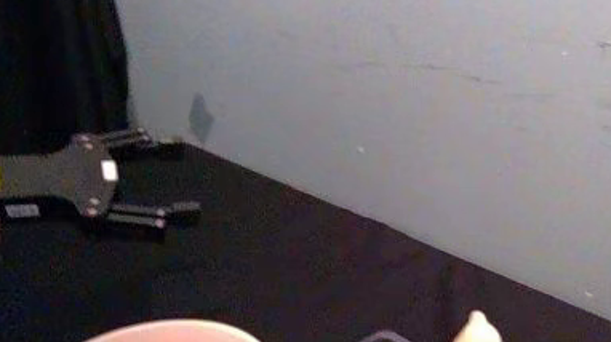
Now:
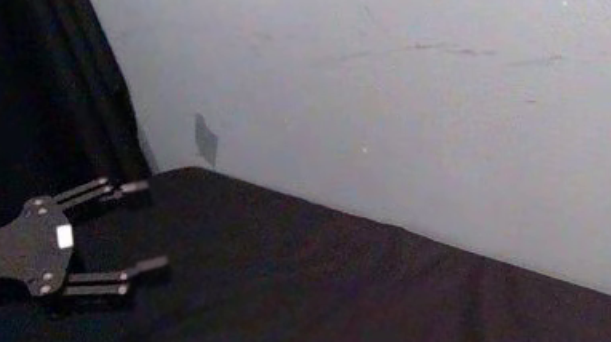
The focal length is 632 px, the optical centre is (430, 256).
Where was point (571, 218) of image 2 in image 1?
[539, 231]
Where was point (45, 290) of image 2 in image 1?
[92, 212]
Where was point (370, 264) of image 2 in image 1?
[353, 249]
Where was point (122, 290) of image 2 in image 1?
[159, 223]
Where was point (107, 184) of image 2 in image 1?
[146, 135]
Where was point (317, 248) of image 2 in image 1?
[304, 230]
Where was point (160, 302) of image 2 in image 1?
[154, 255]
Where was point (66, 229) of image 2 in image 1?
[110, 165]
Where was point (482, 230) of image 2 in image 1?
[457, 234]
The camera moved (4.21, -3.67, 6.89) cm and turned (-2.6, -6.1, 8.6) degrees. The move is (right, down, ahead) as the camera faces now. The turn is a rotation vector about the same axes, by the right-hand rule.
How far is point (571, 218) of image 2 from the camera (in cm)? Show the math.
In image 1: (539, 231)
Lens distortion: small
Without the rotation = (539, 231) rotated by (2.6, 6.1, -8.6) degrees = (603, 180)
Disparity in y = 180 - 218 = -38 px
Pixels from centre = 180 - 256 = -76 px
Depth = (focal length * move down - pixels from centre * move ahead) / disparity = (632 * (-3.67) - (-76) * 6.89) / (-38) = (-2319.44 - (-523.64)) / (-38) = -1795.8 / (-38) = 47.3 cm
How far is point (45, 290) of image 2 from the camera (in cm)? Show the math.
In image 1: (92, 212)
Lens distortion: small
Without the rotation = (92, 212) rotated by (2.6, 6.1, -8.6) degrees = (169, 230)
Disparity in x = 169 - 45 = 124 px
Pixels from centre = 169 - 430 = -261 px
Depth = (focal length * move right - pixels from centre * move ahead) / disparity = (632 * 4.21 - (-261) * 6.89) / 124 = (2660.72 - (-1798.29)) / 124 = 4459.01 / 124 = 36.0 cm
